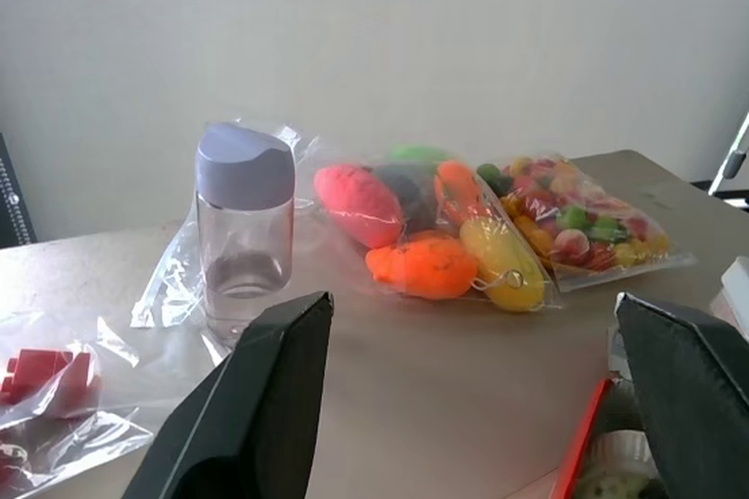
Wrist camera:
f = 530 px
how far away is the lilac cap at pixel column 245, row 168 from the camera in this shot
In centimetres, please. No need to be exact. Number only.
28
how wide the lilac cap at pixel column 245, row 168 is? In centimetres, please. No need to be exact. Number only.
5
